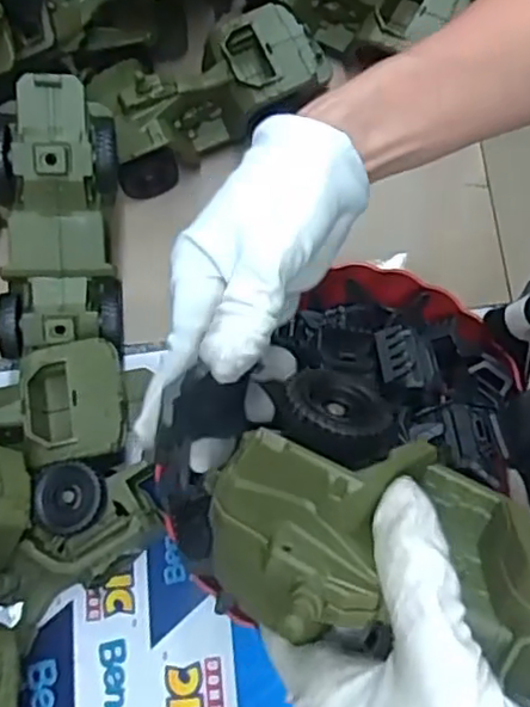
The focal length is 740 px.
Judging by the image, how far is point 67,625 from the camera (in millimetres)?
529

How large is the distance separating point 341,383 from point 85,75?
1.280 feet

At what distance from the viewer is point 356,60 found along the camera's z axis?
1.914 feet

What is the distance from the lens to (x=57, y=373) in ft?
1.703

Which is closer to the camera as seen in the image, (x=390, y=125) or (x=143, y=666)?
(x=390, y=125)

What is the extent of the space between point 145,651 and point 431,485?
310 mm

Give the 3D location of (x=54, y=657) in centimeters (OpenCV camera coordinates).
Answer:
(-13.9, 20.1, 52.4)

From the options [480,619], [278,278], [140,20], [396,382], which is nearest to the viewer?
[480,619]

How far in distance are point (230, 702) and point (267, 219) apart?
34.6cm

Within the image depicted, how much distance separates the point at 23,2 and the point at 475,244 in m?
0.351

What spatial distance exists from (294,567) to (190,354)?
0.316 feet

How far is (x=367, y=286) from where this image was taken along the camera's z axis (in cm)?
52.1

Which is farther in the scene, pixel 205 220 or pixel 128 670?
pixel 128 670

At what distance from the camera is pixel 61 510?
469 millimetres

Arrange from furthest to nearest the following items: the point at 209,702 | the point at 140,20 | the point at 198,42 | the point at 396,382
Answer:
the point at 198,42
the point at 140,20
the point at 209,702
the point at 396,382

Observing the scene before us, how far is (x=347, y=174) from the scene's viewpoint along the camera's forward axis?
0.319m

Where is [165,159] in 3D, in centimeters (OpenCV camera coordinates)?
(-7.3, -14.7, 55.2)

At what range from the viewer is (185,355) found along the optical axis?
0.307m

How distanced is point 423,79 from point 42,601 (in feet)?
1.255

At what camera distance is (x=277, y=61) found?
53.5cm

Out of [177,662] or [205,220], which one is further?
[177,662]

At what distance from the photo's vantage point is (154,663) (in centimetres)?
51.5

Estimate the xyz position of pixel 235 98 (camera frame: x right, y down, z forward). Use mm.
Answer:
(-21, -192, 544)
